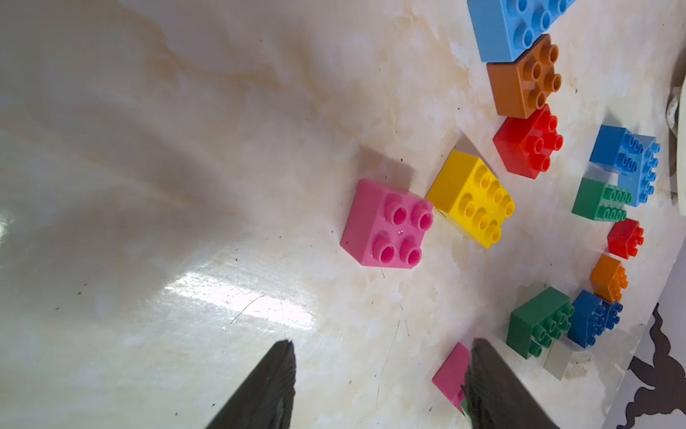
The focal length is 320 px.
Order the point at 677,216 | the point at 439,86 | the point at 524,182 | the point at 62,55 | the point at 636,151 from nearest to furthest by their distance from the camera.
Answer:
the point at 62,55 < the point at 439,86 < the point at 524,182 < the point at 636,151 < the point at 677,216

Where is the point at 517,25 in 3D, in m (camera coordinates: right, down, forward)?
(0.082, -0.083, 0.134)

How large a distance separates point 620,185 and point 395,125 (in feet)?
1.02

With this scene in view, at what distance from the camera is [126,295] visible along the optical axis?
112mm

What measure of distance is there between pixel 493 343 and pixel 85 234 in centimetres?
26.8

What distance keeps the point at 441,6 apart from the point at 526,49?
0.04m

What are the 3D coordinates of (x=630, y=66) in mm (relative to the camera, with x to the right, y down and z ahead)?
(256, -122, 246)

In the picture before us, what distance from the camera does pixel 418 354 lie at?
0.21 meters

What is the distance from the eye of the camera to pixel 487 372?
8.0cm

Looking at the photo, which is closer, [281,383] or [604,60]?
[281,383]

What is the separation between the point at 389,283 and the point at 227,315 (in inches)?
3.15

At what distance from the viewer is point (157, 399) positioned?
0.424 feet

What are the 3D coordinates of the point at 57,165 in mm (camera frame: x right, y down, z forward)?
(-75, -13, 92)

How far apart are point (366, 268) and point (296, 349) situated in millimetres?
46

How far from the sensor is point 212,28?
97 mm

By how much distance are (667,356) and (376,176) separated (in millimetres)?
816

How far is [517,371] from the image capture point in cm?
30.1

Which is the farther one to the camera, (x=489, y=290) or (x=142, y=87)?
(x=489, y=290)

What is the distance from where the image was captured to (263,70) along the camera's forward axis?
4.22 inches

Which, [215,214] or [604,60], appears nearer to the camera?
[215,214]

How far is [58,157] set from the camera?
0.09 meters

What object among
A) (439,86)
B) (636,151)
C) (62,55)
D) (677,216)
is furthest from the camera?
(677,216)

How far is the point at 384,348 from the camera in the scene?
0.611ft
